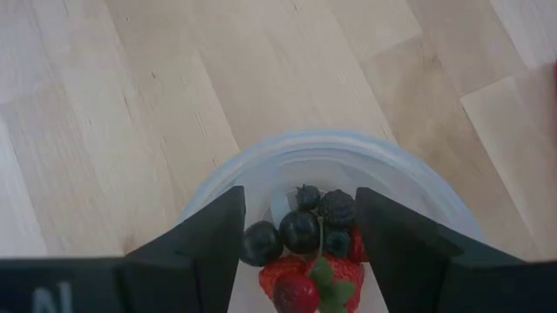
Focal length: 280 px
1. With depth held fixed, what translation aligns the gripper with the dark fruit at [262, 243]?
left: 1.9 cm; down: 3.5 cm
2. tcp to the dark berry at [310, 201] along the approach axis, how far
approx. 3.7 cm
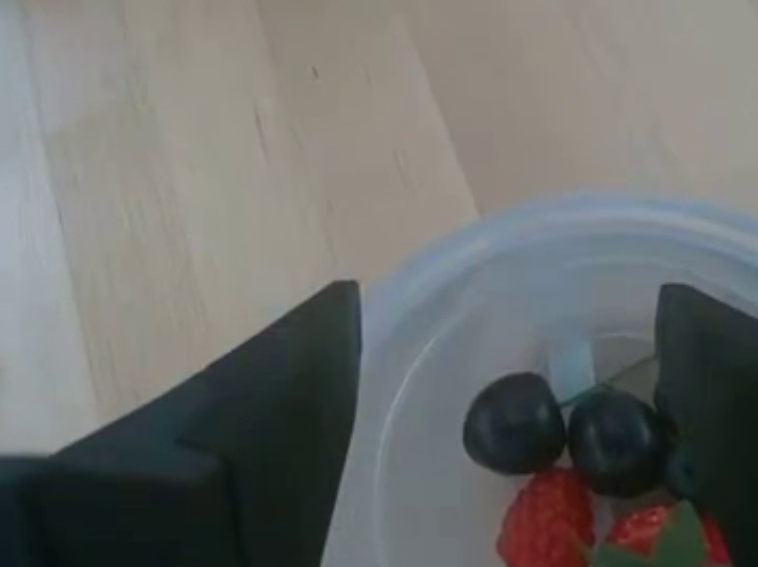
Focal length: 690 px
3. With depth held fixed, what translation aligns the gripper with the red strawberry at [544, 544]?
right: 1.0 cm; down: 7.3 cm
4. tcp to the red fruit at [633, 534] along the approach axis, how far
approx. 2.1 cm
